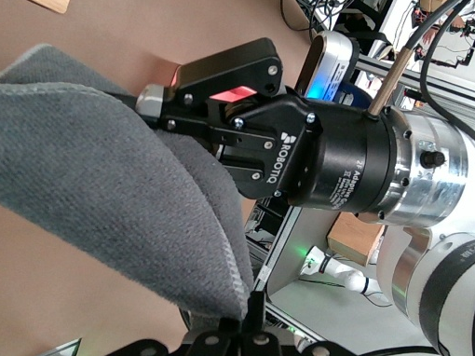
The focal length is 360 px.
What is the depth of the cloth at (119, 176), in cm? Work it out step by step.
True span ≈ 5.3 cm
Endpoints: (79, 249), (147, 128)
Span in pixels = √((147 - 79)² + (249 - 128)²) = 139 px
Depth = focal length × true span / span in pixels = 360 × 5.3 / 139 = 13.7 cm
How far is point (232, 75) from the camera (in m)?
0.188
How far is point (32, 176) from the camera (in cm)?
12.4
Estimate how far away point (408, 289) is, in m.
0.301
